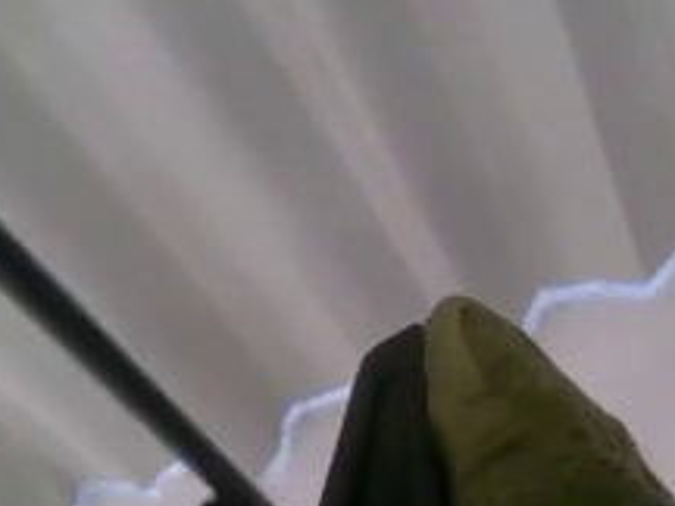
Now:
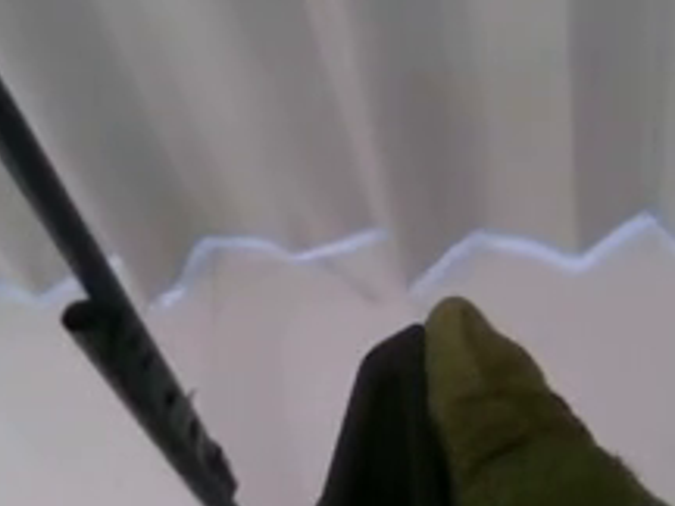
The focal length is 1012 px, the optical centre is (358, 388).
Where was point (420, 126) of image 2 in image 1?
[470, 225]
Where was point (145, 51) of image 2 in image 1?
[194, 228]
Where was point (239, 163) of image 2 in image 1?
[306, 307]
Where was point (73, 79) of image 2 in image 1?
[134, 272]
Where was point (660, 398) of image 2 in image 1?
out of view
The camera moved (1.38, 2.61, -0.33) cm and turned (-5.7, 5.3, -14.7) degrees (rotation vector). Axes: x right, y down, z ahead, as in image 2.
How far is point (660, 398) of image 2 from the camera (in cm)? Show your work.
Match in image 1: out of view, so can't triangulate
Depth ≈ 134.2 cm
